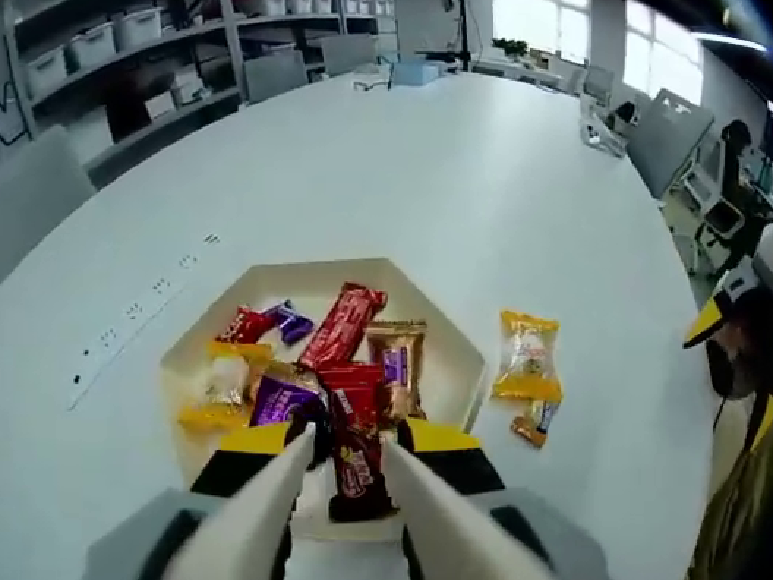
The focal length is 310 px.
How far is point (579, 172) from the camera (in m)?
0.40
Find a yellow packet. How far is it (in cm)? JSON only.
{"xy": [529, 337], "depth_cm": 19.0}
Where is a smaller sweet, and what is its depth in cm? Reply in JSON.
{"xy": [294, 325], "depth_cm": 22.3}
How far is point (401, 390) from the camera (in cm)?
17.2
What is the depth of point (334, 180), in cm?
40.5
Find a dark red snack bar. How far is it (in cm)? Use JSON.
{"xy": [340, 333], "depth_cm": 20.7}
